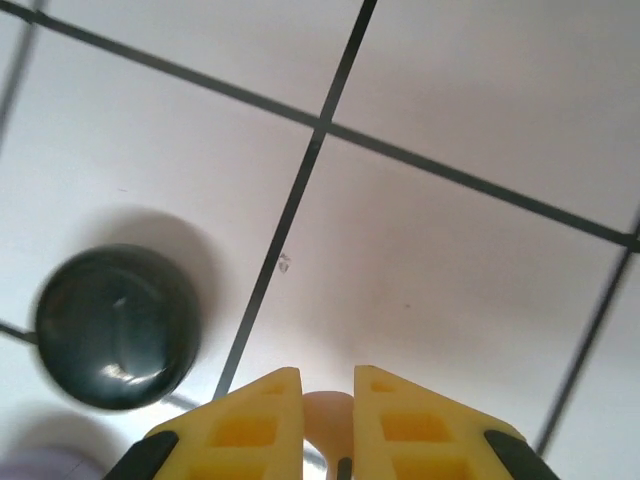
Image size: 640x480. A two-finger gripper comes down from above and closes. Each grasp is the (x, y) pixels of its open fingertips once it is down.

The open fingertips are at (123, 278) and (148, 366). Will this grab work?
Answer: No

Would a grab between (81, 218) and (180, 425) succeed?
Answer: Yes

